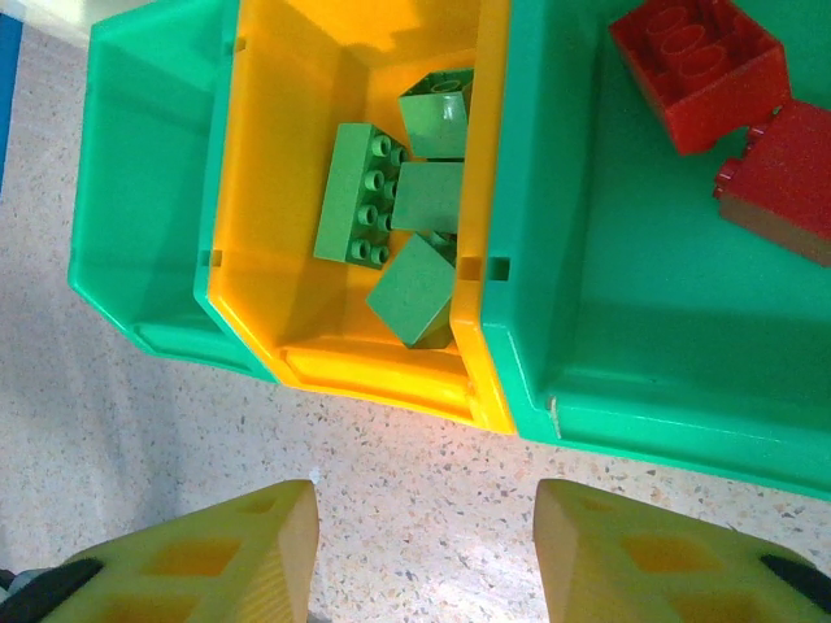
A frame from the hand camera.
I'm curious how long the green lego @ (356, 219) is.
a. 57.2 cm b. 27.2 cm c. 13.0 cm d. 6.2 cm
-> d
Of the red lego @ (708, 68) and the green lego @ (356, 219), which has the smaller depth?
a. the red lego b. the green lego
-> a
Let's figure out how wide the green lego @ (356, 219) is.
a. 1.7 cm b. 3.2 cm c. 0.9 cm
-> b
